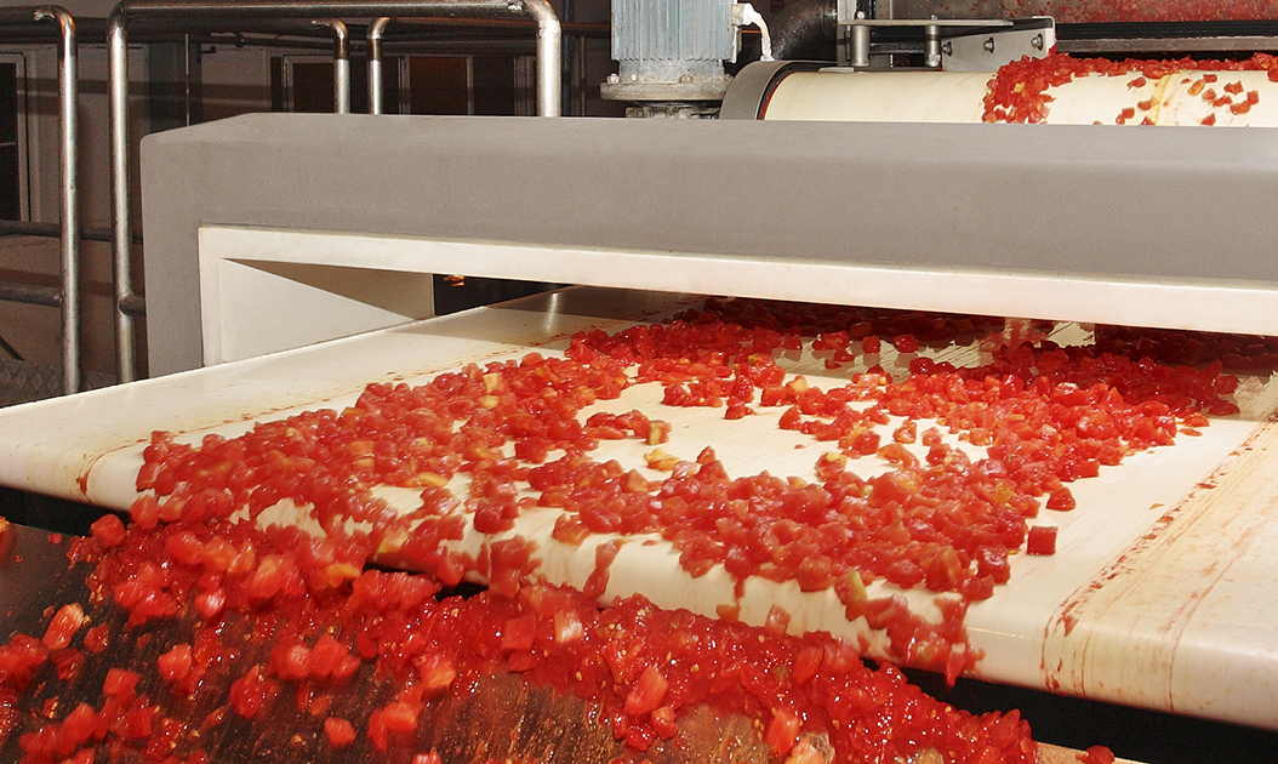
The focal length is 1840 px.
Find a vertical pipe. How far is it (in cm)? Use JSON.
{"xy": [69, 186], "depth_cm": 436.0}
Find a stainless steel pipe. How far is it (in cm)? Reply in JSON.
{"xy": [376, 64], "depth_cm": 461.0}
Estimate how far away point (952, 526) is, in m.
2.624
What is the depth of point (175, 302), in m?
3.451
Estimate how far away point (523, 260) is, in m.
3.165
